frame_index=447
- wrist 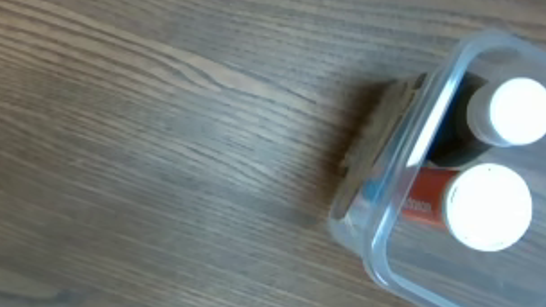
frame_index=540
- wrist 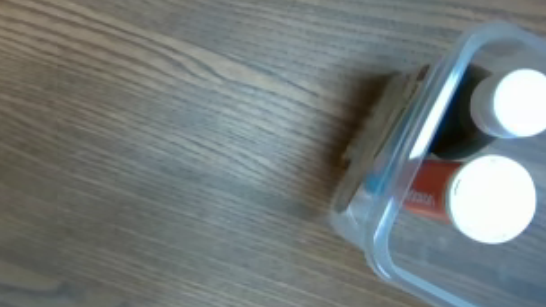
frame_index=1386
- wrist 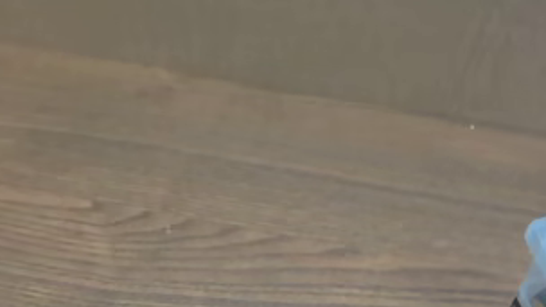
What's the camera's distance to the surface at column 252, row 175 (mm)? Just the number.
464
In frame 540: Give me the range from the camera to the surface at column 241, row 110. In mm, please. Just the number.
360
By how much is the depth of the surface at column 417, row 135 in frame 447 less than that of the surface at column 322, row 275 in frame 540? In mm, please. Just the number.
82
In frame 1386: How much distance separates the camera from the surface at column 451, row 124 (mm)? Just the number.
631
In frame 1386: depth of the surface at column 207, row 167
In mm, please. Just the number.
459
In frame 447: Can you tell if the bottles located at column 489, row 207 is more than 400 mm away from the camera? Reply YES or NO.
NO
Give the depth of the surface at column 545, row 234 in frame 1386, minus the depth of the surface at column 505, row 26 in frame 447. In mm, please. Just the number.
-116
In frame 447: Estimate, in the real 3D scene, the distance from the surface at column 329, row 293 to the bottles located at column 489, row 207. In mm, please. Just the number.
145
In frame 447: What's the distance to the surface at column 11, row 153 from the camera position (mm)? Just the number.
330
